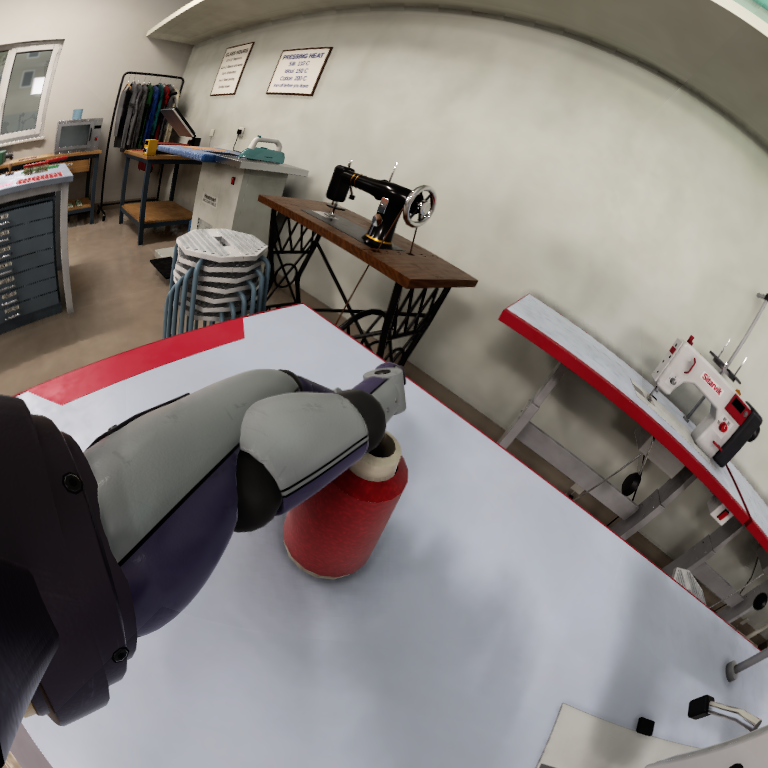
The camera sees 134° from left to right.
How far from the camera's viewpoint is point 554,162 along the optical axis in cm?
105.4

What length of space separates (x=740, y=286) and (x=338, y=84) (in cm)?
234.2

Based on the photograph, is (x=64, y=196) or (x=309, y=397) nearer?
(x=309, y=397)

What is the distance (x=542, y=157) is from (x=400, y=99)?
0.809m

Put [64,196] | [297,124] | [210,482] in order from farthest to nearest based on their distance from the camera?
[297,124] > [64,196] > [210,482]

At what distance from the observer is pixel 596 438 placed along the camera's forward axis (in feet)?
4.485

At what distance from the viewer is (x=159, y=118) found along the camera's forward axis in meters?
1.961

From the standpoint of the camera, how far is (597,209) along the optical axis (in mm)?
1037

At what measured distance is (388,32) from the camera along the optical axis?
1.091 metres

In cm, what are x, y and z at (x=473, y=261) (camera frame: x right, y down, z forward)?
(42.0, -57.5, 143.1)

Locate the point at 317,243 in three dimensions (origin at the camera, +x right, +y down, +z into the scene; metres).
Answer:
(-0.306, -0.647, 1.401)

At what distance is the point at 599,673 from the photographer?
6.61 inches

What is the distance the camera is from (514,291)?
54.23 inches

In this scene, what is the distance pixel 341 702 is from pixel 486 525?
0.661 ft

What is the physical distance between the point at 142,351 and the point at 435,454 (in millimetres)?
333

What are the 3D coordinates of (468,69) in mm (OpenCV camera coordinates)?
(408, -1517, 1031)

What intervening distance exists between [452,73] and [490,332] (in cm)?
136.0

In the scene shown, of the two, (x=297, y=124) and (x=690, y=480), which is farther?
(x=297, y=124)

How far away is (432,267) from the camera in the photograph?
971 millimetres

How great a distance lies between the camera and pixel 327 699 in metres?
0.129

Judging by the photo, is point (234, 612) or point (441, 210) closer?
point (234, 612)

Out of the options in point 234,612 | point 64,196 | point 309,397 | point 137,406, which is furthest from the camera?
point 64,196

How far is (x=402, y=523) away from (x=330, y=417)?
19.1 cm
